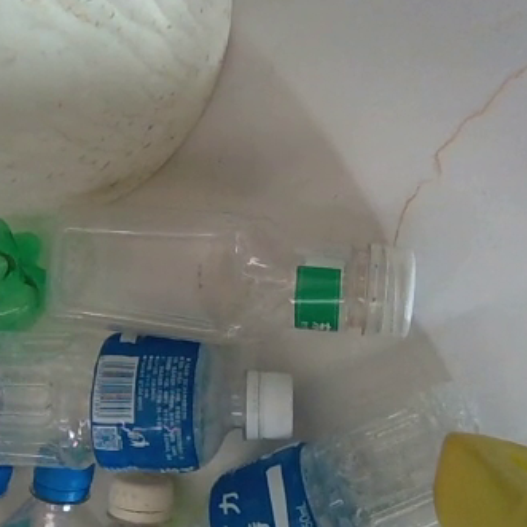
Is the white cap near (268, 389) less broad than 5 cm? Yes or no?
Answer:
yes
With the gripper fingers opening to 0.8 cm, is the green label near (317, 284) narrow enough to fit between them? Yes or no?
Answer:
no
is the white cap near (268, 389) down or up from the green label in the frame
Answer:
down
